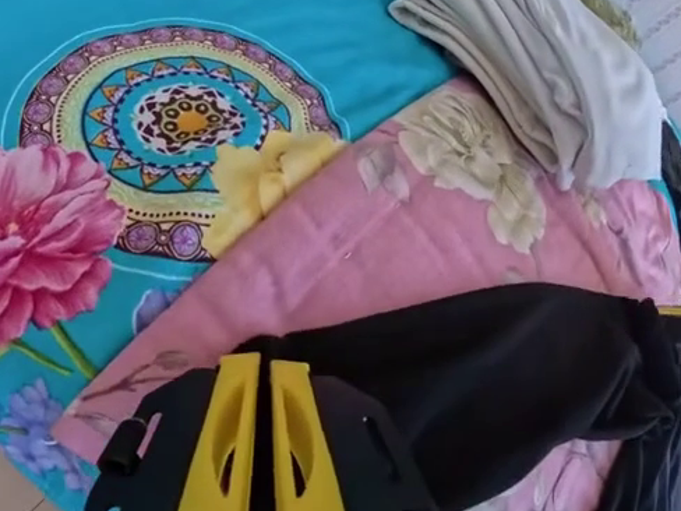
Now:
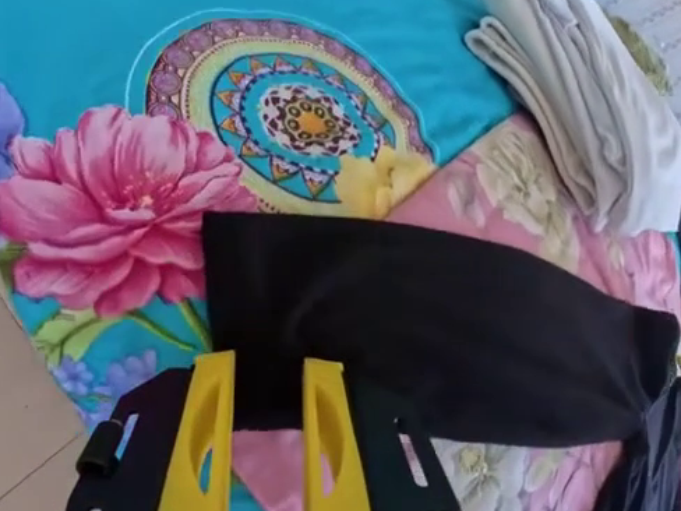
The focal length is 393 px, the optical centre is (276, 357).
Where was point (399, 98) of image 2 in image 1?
[300, 78]
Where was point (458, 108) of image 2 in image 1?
[379, 79]
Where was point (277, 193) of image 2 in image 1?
[148, 199]
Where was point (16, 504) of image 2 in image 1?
out of view
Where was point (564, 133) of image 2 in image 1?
[511, 88]
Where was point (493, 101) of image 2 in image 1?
[424, 68]
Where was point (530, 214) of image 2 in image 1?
[475, 178]
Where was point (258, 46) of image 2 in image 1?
[137, 56]
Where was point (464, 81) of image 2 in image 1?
[386, 52]
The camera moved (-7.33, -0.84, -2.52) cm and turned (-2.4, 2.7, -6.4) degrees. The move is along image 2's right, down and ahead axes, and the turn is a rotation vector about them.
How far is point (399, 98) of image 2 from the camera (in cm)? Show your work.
Match in image 1: (300, 78)
Lens distortion: too large to triangulate
Depth ≈ 28.4 cm
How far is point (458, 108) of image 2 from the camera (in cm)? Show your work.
Match in image 1: (379, 79)
Lens distortion: too large to triangulate
Depth ≈ 32.1 cm
